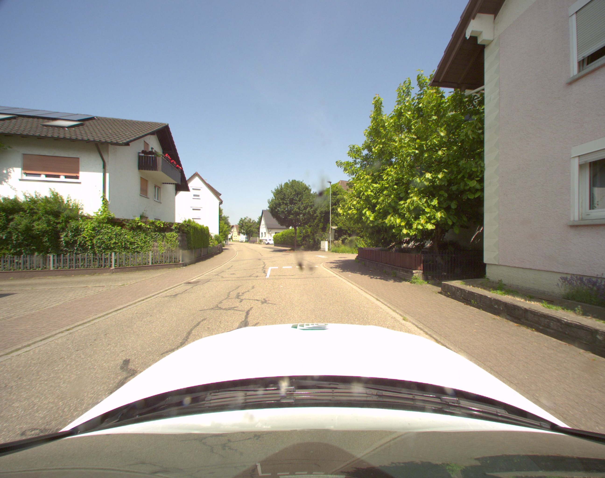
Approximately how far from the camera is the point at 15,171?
1167cm

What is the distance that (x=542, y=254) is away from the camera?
4700 mm

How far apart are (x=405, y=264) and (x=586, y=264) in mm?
4198

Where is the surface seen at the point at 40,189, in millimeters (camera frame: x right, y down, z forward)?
(-14010, -2517, 11904)

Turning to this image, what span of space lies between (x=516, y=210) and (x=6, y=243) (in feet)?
58.5

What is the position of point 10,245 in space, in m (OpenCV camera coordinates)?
(-12.37, 0.32, 9.45)

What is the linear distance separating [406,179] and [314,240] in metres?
22.1

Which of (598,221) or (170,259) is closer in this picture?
(598,221)

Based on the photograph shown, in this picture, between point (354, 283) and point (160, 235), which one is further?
point (160, 235)

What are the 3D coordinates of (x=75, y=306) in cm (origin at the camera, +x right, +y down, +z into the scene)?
(-541, 159, 531)

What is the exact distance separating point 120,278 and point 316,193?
20828 millimetres

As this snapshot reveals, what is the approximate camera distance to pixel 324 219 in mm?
31023

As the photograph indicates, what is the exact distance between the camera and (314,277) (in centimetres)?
909

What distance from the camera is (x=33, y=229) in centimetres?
936

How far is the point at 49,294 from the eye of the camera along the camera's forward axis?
6504mm

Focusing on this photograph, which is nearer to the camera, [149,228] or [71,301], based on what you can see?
[71,301]

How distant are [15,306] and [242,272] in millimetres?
6690

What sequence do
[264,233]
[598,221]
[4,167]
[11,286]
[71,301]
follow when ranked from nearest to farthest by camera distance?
1. [598,221]
2. [71,301]
3. [11,286]
4. [4,167]
5. [264,233]

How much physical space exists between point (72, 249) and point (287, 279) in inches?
382

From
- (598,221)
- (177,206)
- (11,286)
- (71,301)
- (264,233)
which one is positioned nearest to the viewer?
(598,221)

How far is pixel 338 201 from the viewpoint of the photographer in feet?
89.2

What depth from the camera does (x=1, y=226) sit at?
9104 mm

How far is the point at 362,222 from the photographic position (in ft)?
31.7
